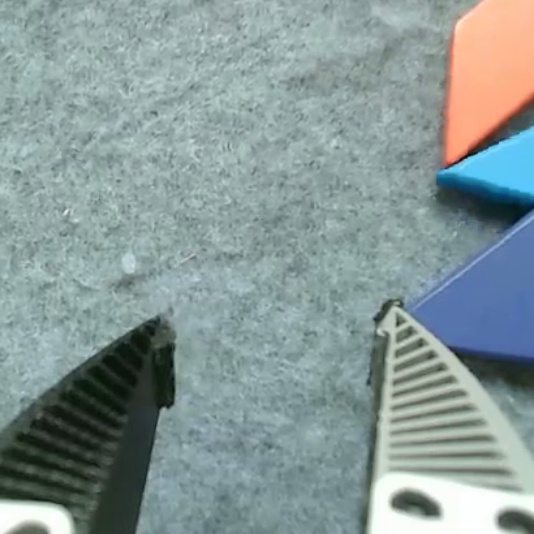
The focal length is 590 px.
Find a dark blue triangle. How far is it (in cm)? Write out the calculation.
Position in the image: (526, 301)
Edge pixels: (512, 359), (531, 212)
Apparent size = sqrt((531 - 512)**2 + (359 - 212)**2) = 148 px
Actual size ~ 3.2 cm
Depth = focal length * actual size / apparent size = 590 * 3.2 / 148 = 12.8 cm
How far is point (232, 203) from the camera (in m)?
0.157
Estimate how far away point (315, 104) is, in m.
0.155
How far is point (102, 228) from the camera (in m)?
0.165
